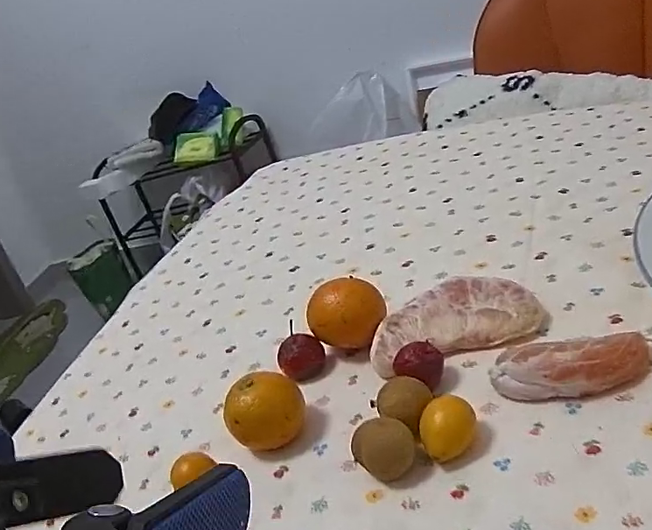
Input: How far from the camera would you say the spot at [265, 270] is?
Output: The camera is 48.4 cm from the spot at [265, 270].
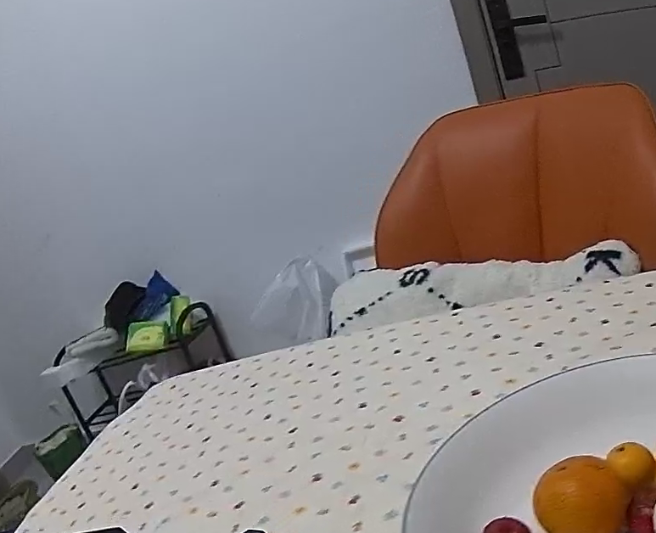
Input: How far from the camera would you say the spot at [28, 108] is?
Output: The camera is 208.9 cm from the spot at [28, 108].
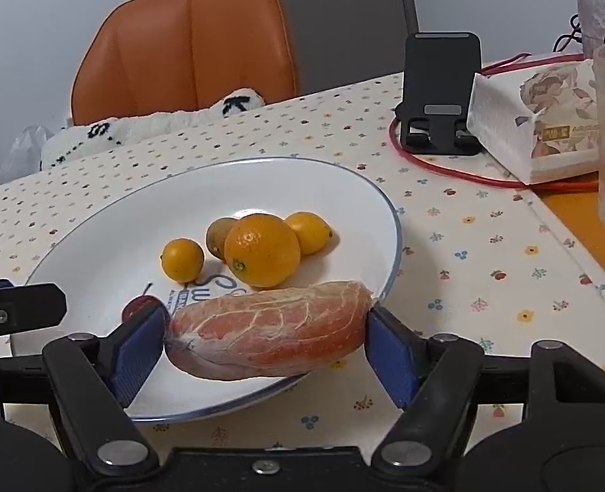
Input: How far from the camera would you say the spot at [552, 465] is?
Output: The camera is 5.4 cm from the spot at [552, 465].
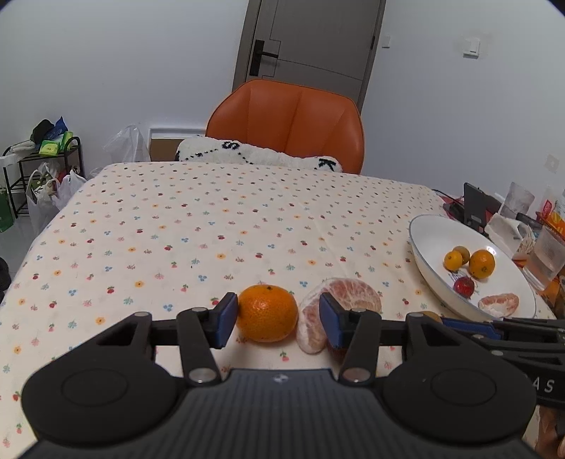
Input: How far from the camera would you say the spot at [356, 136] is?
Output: The camera is 68.2 cm from the spot at [356, 136].
